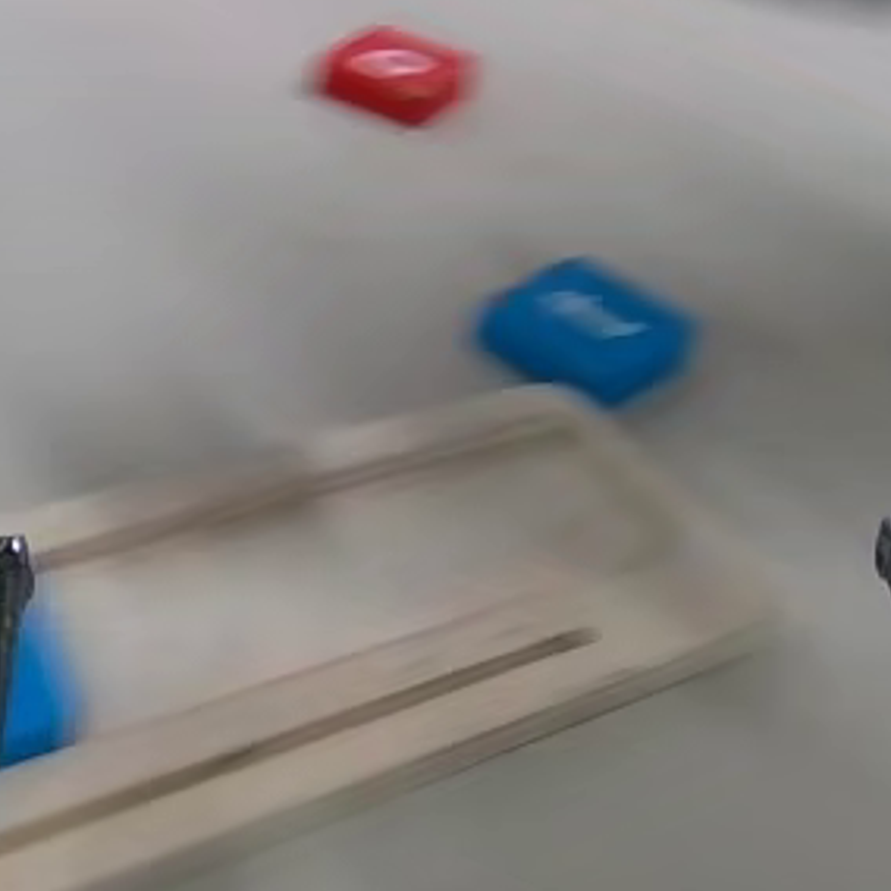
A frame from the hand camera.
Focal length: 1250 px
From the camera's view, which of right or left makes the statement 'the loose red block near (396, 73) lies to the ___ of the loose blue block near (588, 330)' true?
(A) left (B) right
A
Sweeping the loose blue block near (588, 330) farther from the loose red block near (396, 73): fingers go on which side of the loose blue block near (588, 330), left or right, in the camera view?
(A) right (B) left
B
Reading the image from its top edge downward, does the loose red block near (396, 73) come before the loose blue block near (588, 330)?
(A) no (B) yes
B
